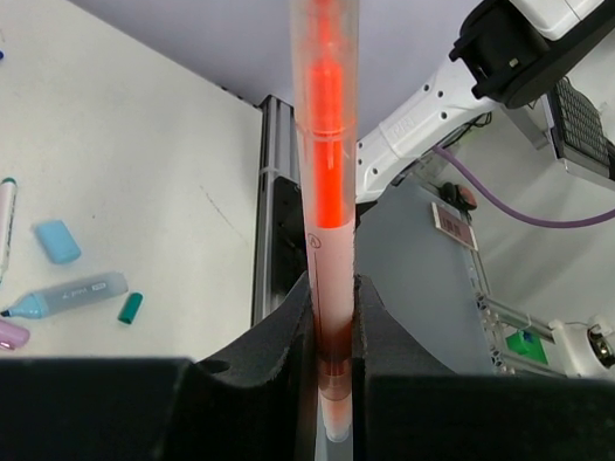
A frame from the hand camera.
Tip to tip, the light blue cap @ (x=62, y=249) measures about 4.5 centimeters.
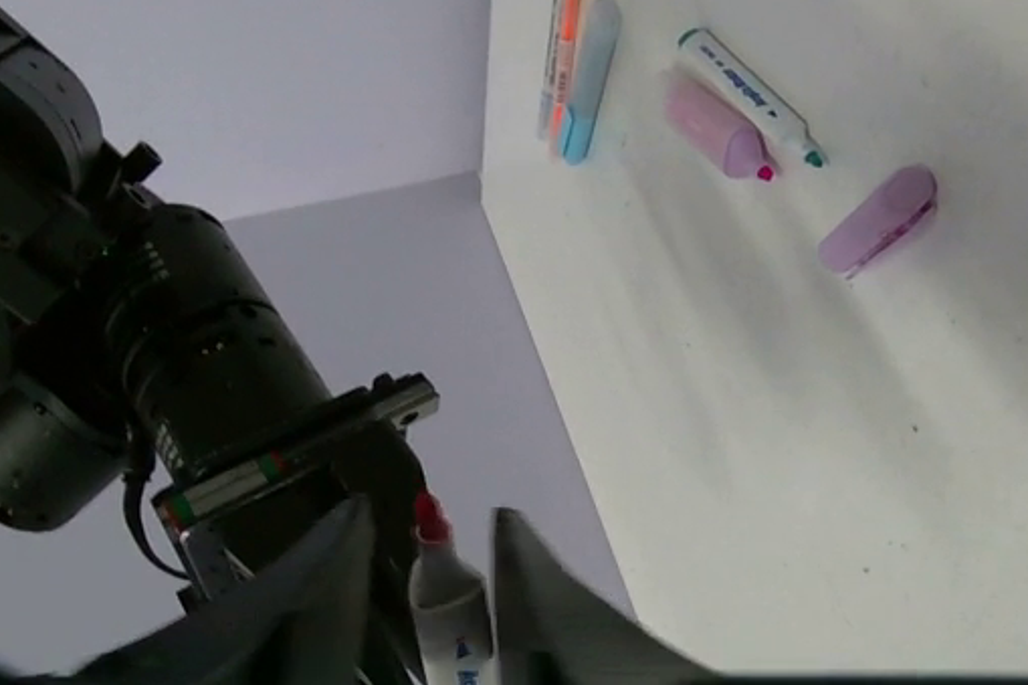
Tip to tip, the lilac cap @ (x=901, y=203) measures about 4.5 centimeters.
